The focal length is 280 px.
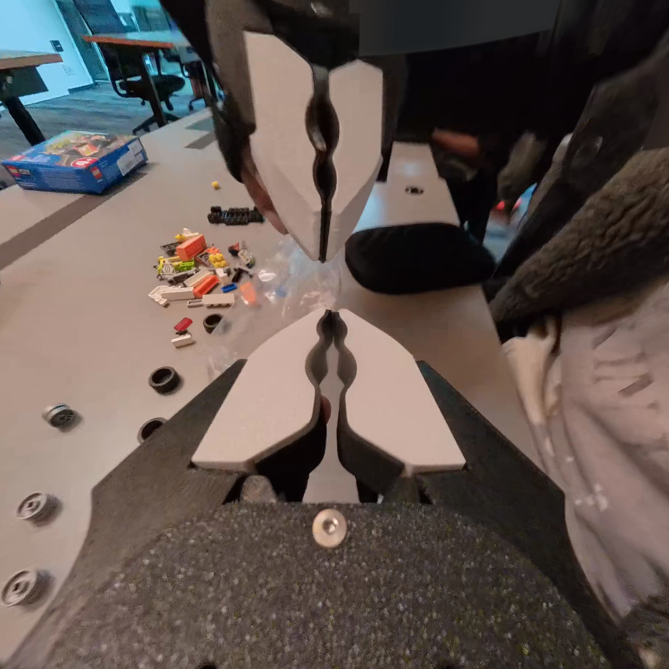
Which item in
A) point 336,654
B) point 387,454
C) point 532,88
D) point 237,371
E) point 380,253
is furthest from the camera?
point 380,253

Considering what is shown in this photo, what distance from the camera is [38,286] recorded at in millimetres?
312

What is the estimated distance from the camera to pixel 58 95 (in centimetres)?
411.9

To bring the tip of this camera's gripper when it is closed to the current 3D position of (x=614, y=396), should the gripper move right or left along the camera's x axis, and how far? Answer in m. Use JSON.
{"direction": "right", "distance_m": 0.175}

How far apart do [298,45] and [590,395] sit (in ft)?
0.856

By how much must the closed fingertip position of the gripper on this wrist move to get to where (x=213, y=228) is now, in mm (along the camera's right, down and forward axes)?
(-176, -146, 266)

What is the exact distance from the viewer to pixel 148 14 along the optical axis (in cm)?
430.9

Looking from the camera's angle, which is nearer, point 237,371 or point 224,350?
point 237,371

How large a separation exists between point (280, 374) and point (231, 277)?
0.277 metres

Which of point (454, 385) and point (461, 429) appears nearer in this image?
point (461, 429)

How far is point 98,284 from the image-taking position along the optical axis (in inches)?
12.52

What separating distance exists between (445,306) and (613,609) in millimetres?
243

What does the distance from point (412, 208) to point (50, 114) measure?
5.418m

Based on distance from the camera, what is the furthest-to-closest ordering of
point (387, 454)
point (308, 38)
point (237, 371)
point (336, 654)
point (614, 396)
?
point (614, 396) → point (308, 38) → point (237, 371) → point (387, 454) → point (336, 654)

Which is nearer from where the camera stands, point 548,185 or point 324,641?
point 324,641

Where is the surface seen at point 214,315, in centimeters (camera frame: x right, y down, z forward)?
(-11.8, -1.8, 27.7)

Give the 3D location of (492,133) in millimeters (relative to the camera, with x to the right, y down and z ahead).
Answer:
(148, -188, 263)

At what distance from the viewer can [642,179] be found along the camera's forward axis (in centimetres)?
16.1

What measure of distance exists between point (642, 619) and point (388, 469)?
173 millimetres

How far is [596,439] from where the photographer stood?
0.176 metres

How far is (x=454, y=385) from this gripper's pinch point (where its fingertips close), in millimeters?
154

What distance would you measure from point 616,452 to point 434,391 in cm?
17.0

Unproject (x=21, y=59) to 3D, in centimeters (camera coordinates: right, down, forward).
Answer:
(-146.2, -128.3, 131.1)

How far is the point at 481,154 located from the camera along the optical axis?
71.6cm

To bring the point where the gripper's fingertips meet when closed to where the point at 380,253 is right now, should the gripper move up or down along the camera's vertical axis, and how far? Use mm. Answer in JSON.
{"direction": "up", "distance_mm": 89}

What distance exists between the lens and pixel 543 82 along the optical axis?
0.720 ft

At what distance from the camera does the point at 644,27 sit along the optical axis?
0.614ft
